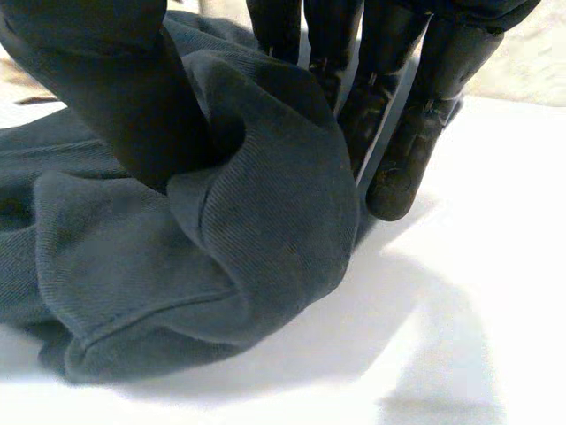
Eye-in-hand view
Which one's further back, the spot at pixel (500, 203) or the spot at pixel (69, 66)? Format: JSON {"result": "spot at pixel (500, 203)"}
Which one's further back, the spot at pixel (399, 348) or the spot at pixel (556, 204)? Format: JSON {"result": "spot at pixel (556, 204)"}
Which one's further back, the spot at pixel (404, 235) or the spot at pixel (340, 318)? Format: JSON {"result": "spot at pixel (404, 235)"}
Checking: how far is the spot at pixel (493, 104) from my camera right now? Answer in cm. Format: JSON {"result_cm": 48.2}
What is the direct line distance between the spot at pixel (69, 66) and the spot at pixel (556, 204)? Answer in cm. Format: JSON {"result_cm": 28.1}
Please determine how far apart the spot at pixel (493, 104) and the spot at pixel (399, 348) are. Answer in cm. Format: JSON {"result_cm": 47.3}
